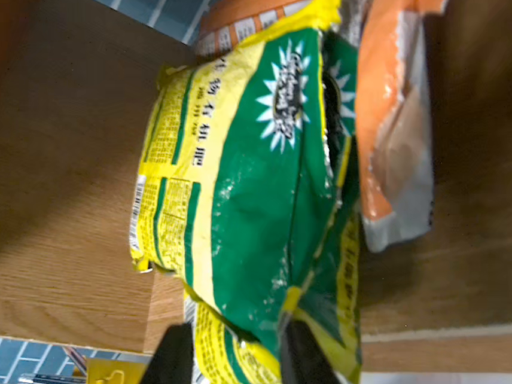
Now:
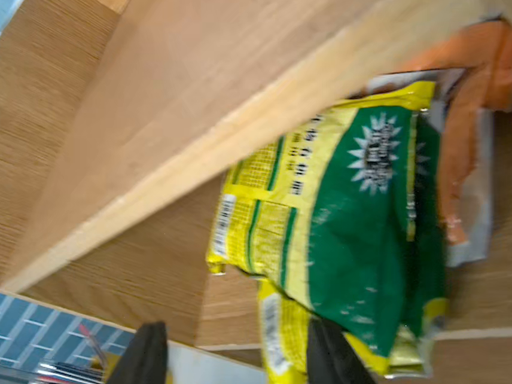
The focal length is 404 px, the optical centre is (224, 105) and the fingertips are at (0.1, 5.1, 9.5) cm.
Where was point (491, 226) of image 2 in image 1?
[432, 186]
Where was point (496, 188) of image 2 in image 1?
[435, 131]
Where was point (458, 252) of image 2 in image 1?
[382, 230]
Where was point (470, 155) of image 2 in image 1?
[393, 84]
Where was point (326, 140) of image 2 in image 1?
[231, 90]
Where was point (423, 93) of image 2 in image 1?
[332, 1]
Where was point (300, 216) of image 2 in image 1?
[203, 192]
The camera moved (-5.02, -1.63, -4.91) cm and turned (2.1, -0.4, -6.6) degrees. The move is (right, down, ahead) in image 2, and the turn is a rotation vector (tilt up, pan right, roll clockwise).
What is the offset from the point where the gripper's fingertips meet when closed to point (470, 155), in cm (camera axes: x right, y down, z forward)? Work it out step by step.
In image 1: (393, 84)
Lens distortion: small
Corrected for the turn = (393, 84) rotated by (-2.1, 0.4, 6.6) degrees = (397, 119)
Shift in x = 397 - 470 = -73 px
Pixels from centre = 397 - 224 = 173 px
Depth = (focal length · move right - pixels from centre · move ahead) / shift = (404 · (-5.02) - 173 · (-4.91)) / (-73) = (-2028.08 - (-849.43)) / (-73) = -1178.65 / (-73) = 16.1 cm
Right of the camera = (x - centre x) · depth / focal length = (470 - 224) · 16.1 / 404 = 9.8 cm
Down from the camera = (y - centre y) · depth / focal length = (155 - 105) · 16.1 / 404 = 2.0 cm
Offset = (right, down, depth) - fingertips = (9.8, 2.0, 16.1) - (0.1, 5.1, 9.5) = (9.7, -3.1, 6.6) cm
Between the fingers? no
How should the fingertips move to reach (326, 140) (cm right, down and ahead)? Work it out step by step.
In image 1: (231, 90)
Lens distortion: small
Corrected for the turn = (231, 90) rotated by (-2.1, 0.4, 6.6) degrees = (235, 106)
Shift in x = 235 - 326 = -91 px
Pixels from centre = 235 - 224 = 11 px
Depth = (focal length · move right - pixels from centre · move ahead) / shift = (404 · (-5.02) - 11 · (-4.91)) / (-91) = (-2028.08 - (-54.01)) / (-91) = -1974.07 / (-91) = 21.7 cm
Right of the camera = (x - centre x) · depth / focal length = (326 - 224) · 21.7 / 404 = 5.5 cm
Down from the camera = (y - centre y) · depth / focal length = (140 - 105) · 21.7 / 404 = 1.9 cm
Offset = (right, down, depth) - fingertips = (5.5, 1.9, 21.7) - (0.1, 5.1, 9.5) = (5.4, -3.2, 12.2) cm
Between the fingers? no
